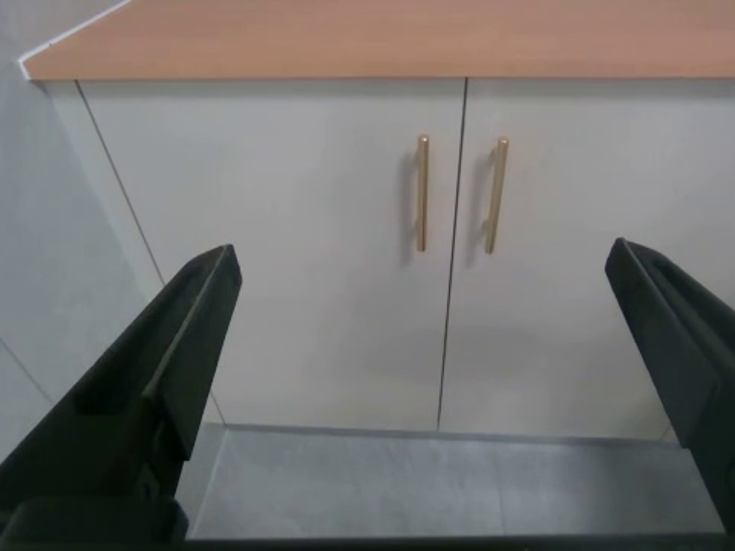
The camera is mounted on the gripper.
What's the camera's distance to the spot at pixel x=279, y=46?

About 508 millimetres.

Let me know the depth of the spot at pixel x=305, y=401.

About 857 millimetres.

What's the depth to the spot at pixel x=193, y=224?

About 616 millimetres.

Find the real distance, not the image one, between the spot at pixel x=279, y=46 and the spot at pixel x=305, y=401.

About 573 millimetres.

